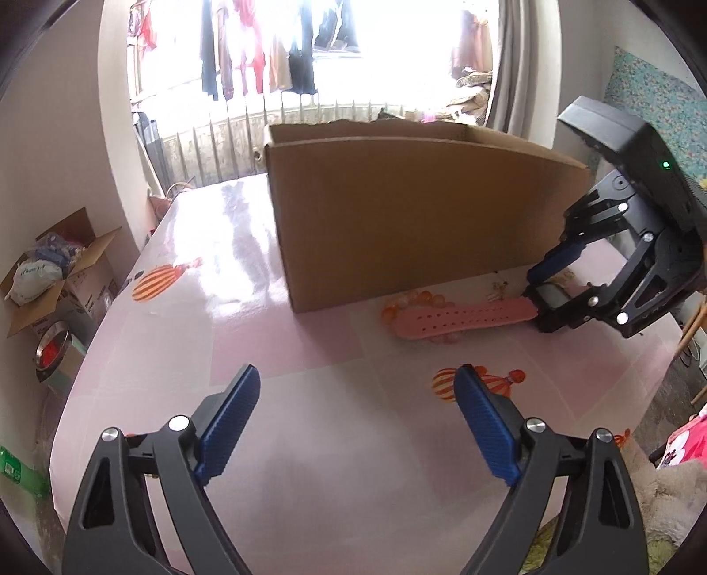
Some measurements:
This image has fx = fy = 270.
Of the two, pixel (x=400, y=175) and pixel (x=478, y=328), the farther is pixel (x=478, y=328).
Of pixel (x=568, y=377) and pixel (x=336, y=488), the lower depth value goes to pixel (x=336, y=488).
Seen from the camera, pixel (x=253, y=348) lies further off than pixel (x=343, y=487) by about 7 cm.
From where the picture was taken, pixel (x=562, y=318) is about 16 cm away.
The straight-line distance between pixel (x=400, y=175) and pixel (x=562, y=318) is 15 cm.
